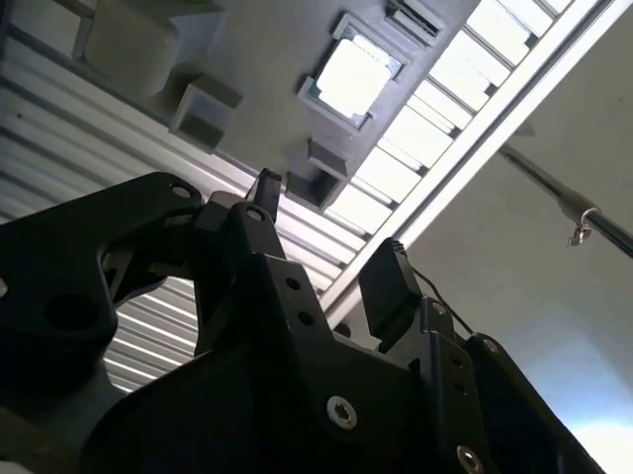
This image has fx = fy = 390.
Seen from the camera, the spot at pixel column 494, row 265 lies further off than the spot at pixel column 375, row 114 by about 113 cm.
The offset in depth of the spot at pixel column 396, row 295 relative to the spot at pixel column 469, row 385 is 4 cm.
Between the cpu at column 353, row 72 and the spot at pixel column 502, row 261, the more distant from the lens is the spot at pixel column 502, row 261.
The cpu at column 353, row 72 lies at a distance from the spot at pixel column 396, row 295 of about 20 cm.
